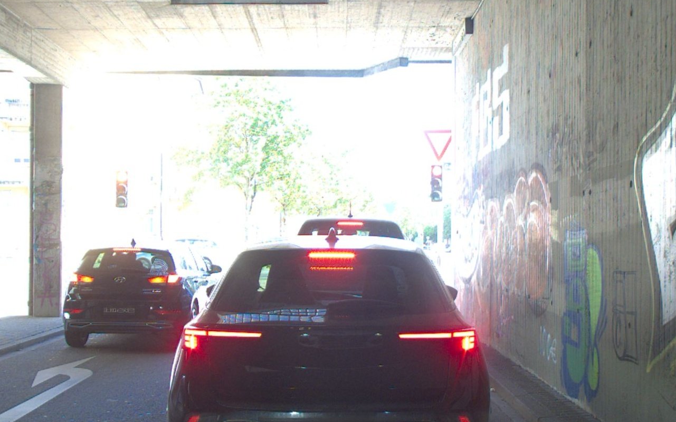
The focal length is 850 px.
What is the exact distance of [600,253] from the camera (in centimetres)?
711

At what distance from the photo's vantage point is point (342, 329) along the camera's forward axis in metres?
4.30

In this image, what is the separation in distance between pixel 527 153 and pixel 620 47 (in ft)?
10.8

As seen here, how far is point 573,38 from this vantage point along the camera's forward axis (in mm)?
7940

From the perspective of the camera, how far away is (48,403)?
7.91 meters

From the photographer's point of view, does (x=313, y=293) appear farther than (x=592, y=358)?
No

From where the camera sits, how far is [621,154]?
6572 mm

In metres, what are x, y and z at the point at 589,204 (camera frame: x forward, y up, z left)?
(7.42, 0.05, -2.21)

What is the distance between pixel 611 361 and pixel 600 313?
0.50 m

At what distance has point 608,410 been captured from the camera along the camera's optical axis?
268 inches

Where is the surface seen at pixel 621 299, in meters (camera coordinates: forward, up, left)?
(6.61, -0.66, -2.23)

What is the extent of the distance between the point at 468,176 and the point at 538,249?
5.16m

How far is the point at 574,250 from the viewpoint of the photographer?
7.84 meters

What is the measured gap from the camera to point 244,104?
5572 cm

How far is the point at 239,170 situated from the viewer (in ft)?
177

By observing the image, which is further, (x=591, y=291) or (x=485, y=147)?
(x=485, y=147)

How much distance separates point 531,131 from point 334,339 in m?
6.08

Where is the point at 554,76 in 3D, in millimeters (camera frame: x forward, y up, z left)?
(8679, 1314, -2214)

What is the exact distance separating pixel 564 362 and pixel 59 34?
1014 cm

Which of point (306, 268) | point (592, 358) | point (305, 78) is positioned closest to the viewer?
point (306, 268)

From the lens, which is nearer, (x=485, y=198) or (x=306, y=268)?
(x=306, y=268)

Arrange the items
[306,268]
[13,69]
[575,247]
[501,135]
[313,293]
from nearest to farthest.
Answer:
[306,268]
[313,293]
[575,247]
[501,135]
[13,69]

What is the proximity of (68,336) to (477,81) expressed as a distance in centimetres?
711
